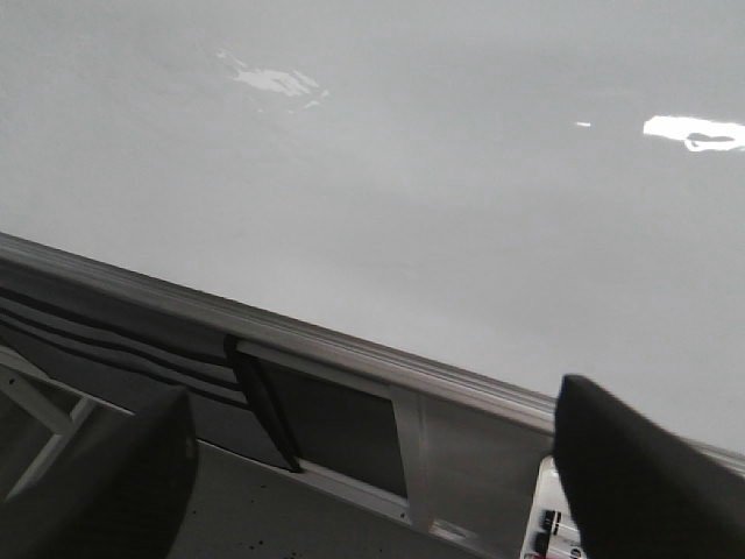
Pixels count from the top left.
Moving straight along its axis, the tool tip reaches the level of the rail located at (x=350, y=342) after 7 inches.
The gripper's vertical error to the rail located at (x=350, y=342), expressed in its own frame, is 3 inches down.
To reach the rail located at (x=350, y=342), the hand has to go left.
